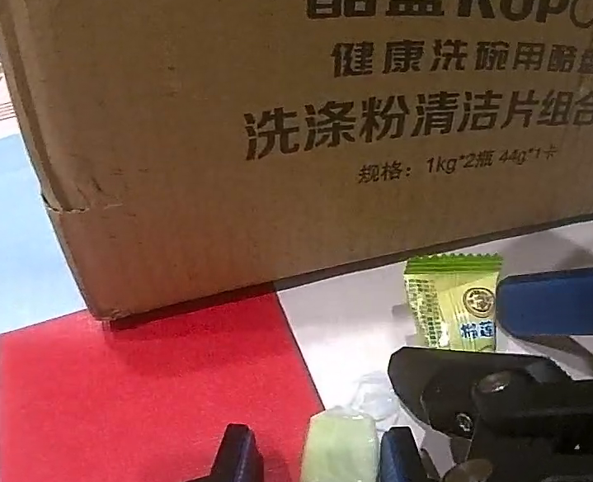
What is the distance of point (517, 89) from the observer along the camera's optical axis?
13.3cm

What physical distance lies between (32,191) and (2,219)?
0.066ft

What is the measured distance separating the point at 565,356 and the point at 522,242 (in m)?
0.052

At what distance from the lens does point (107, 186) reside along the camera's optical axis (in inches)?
4.60

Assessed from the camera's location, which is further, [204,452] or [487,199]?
[487,199]

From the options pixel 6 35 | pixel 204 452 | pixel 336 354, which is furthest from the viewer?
pixel 336 354

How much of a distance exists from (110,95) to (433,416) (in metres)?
0.099

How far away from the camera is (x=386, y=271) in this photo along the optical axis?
0.169 metres

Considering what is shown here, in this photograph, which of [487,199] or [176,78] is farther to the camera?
[487,199]

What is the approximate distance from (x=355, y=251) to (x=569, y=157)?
0.083 m

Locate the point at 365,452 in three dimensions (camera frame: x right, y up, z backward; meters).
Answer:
(0.016, -0.049, -0.111)

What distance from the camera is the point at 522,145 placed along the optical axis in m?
0.148

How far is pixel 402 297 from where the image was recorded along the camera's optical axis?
0.161 metres

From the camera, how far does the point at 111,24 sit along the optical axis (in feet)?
0.305

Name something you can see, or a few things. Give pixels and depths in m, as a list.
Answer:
- pale green candy [341, 470]: 0.108 m
- cardboard box [341, 33]: 0.109 m

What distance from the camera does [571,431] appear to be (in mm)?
62

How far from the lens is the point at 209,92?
11.0 centimetres

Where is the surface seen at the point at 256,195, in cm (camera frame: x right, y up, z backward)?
(-1.0, 1.2, -13.3)
